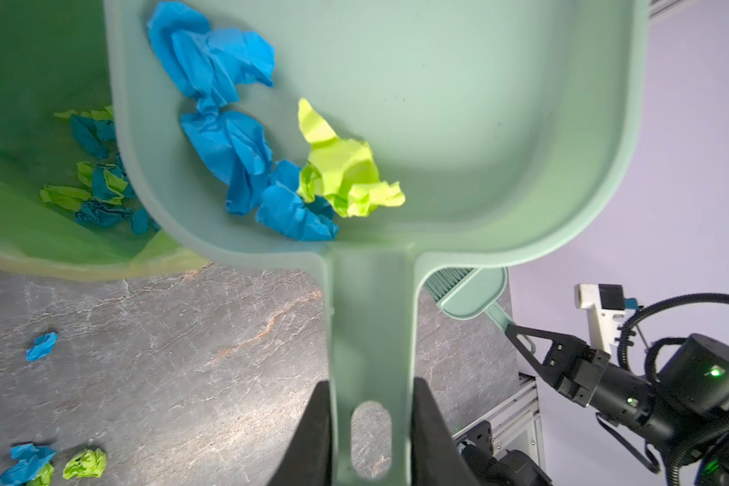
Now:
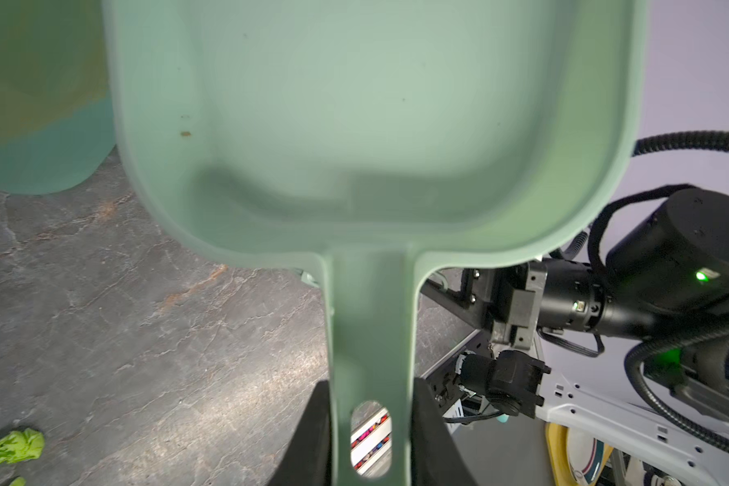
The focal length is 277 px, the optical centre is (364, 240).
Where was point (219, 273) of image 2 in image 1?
[264, 334]
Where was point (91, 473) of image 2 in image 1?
out of view
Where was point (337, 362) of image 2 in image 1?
moved
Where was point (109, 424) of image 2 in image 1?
[154, 456]
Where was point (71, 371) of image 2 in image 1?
[138, 404]
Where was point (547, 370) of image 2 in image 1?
out of view
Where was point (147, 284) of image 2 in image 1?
[208, 337]
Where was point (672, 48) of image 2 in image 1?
[690, 198]
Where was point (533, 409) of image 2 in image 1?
out of view
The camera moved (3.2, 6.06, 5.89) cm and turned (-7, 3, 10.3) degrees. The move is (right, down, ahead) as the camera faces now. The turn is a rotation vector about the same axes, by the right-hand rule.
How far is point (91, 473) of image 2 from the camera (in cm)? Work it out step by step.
Match in image 1: out of view, so can't triangulate
Depth ~ 24.6 cm
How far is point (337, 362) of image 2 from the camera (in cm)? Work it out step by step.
Match in image 1: it moved, so can't triangulate
Depth ~ 7.8 cm
